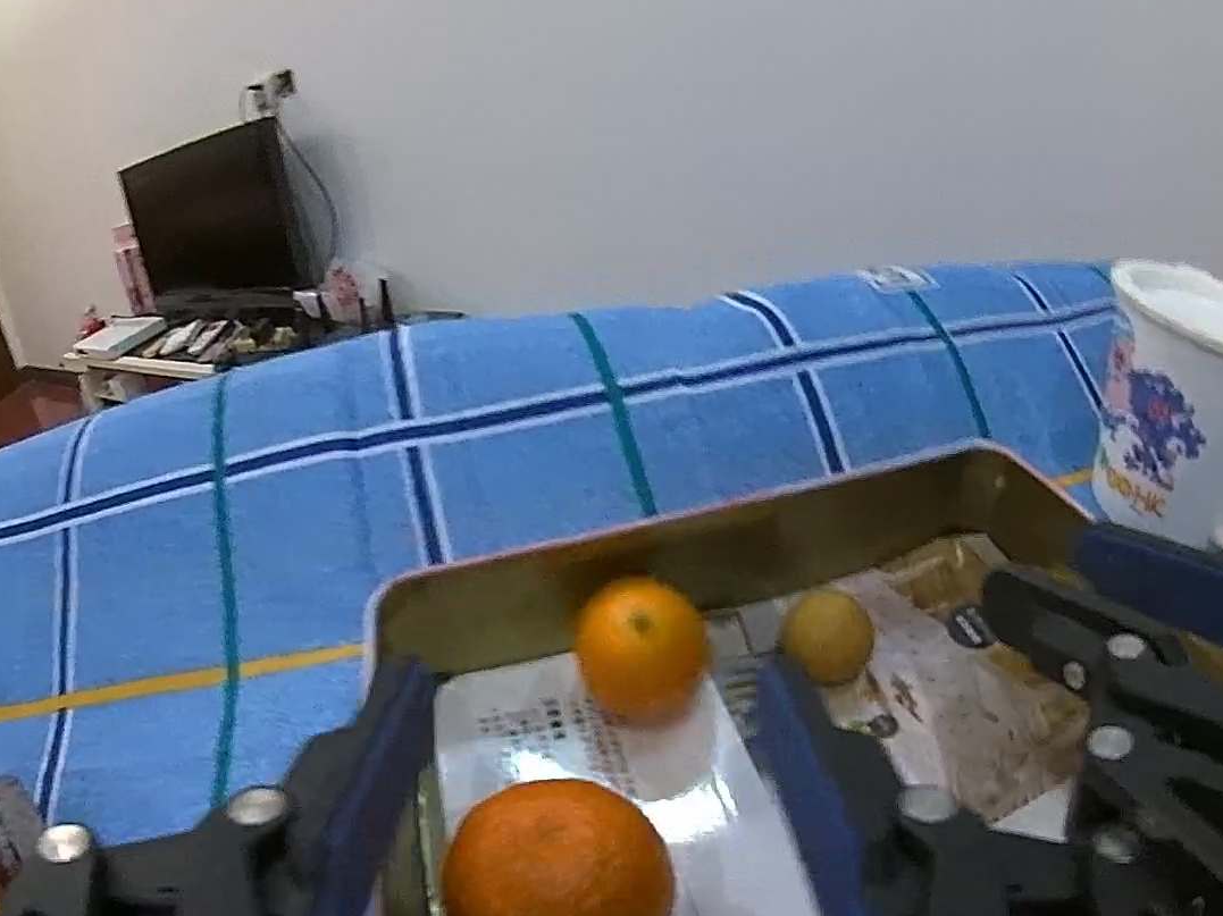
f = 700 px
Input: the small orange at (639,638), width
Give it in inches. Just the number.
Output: 1.3
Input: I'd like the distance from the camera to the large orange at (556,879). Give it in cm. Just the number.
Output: 11.5
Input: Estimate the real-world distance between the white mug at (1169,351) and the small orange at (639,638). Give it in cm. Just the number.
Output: 21.0
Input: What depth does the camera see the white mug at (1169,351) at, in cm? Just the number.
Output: 17.8
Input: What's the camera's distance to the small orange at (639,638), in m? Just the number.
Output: 0.169
